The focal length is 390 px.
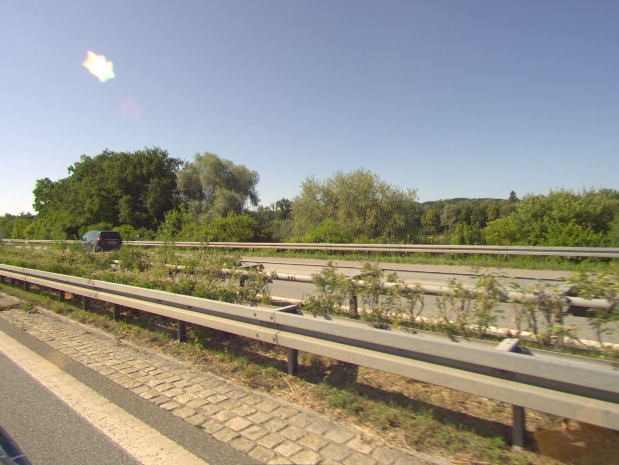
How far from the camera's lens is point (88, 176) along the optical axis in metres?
65.7

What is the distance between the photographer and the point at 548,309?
3257mm

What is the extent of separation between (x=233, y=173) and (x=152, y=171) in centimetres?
1175

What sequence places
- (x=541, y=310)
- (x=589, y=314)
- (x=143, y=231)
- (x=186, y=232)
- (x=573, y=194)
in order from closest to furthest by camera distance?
(x=589, y=314), (x=541, y=310), (x=573, y=194), (x=186, y=232), (x=143, y=231)

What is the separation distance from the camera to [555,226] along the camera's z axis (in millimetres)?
18504

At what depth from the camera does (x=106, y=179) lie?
5978 centimetres

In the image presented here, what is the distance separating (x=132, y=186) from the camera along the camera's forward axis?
55.4 m

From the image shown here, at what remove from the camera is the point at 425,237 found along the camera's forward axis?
33849 millimetres

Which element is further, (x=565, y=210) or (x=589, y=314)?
(x=565, y=210)

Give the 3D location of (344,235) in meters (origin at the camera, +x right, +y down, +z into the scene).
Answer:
(2.15, 0.19, 23.85)

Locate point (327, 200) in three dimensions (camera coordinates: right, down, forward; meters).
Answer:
(1.65, -2.96, 36.80)

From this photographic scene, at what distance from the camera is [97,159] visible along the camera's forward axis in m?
66.8

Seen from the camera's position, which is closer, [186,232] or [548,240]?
[548,240]

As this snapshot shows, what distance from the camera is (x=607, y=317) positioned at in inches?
120

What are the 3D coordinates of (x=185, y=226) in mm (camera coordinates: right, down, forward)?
(-12336, -574, 37754)

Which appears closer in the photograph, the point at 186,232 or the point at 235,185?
the point at 186,232

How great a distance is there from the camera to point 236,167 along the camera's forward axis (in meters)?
57.8

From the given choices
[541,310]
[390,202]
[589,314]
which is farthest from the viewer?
[390,202]

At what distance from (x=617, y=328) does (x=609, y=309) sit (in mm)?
225

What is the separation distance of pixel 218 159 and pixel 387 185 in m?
35.4

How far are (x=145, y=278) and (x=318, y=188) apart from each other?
1068 inches

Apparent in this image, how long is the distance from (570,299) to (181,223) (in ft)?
127

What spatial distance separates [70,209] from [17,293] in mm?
61964
